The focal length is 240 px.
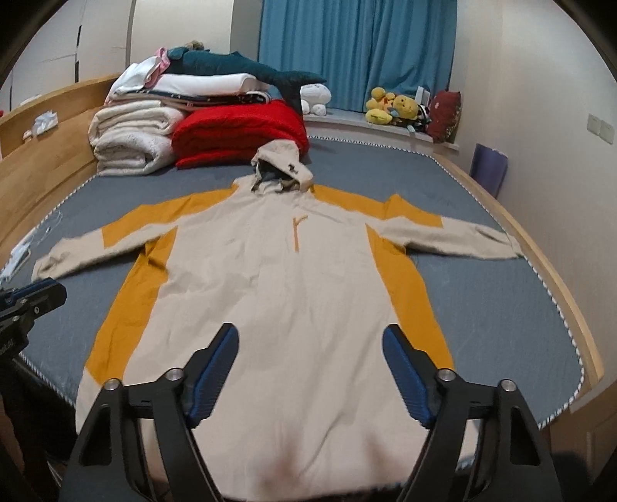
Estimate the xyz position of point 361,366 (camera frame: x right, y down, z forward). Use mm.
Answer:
(75, 150, 311)

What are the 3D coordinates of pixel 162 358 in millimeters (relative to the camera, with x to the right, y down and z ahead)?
(-223, 148, 290)

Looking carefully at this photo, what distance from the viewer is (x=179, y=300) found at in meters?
0.374

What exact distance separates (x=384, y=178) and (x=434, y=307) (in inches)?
25.61

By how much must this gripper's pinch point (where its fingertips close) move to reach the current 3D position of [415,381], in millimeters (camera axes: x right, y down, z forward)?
(37, 7, -57)

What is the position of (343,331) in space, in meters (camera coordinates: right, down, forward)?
(0.052, 0.108, 0.355)

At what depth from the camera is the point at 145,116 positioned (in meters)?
0.759

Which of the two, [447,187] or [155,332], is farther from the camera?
[447,187]

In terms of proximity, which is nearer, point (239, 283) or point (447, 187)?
point (239, 283)

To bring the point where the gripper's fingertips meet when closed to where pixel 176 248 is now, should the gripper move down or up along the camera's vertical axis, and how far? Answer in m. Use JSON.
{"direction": "up", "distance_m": 0.065}

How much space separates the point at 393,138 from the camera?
1.263 m

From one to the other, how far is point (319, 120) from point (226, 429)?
1.478 metres

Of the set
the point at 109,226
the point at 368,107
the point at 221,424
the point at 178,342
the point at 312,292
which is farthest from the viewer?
the point at 368,107

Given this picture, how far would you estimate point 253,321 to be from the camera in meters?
0.349

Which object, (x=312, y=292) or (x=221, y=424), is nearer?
(x=221, y=424)

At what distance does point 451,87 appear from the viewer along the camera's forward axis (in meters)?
1.092

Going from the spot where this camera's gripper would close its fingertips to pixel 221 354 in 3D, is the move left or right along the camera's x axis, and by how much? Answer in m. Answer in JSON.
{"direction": "left", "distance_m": 0.038}

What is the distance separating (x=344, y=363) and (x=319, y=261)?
224mm

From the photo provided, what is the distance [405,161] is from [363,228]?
0.806 metres

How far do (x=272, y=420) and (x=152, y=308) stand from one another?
28.6 centimetres

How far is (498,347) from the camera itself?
13.41 inches

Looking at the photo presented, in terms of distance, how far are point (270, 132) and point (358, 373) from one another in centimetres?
85.4

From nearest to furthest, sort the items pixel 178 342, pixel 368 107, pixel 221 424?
pixel 221 424 < pixel 178 342 < pixel 368 107

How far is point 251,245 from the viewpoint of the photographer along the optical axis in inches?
19.92

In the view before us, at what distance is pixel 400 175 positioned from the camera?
951mm

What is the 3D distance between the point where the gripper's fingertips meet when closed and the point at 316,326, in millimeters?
236

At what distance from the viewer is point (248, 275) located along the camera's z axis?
441mm
